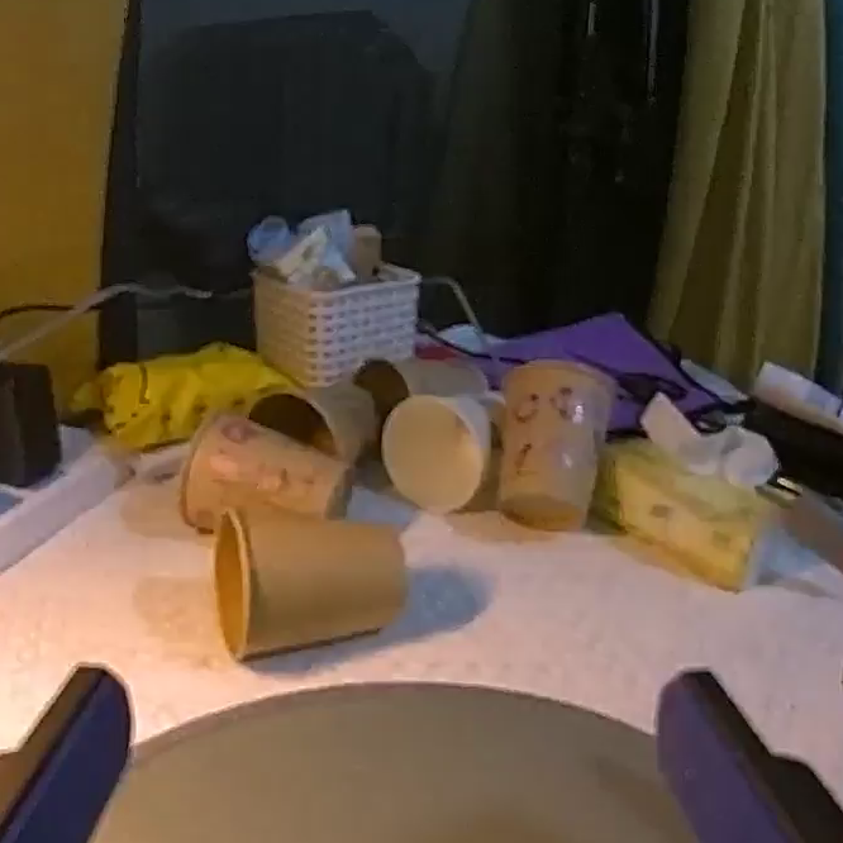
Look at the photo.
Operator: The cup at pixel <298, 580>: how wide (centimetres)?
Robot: Around 6 centimetres
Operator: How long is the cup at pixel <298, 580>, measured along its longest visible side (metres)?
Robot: Around 0.09 metres
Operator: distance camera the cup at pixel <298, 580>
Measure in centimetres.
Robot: Around 33 centimetres
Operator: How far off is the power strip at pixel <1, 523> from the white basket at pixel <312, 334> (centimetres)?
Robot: Around 25 centimetres
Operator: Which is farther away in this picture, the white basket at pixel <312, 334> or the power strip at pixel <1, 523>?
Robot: The white basket
